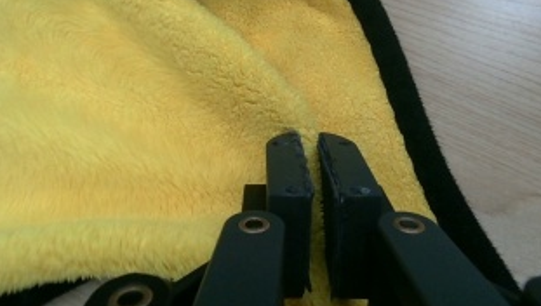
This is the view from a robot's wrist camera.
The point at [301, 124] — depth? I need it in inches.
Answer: 4.0 in.
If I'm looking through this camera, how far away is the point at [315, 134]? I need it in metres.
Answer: 0.101 m.
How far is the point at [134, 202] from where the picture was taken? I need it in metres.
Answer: 0.097 m.
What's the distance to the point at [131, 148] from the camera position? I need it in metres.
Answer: 0.104 m.
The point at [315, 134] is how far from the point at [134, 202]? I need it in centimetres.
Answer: 5.0 cm.
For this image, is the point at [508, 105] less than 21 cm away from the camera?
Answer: Yes.
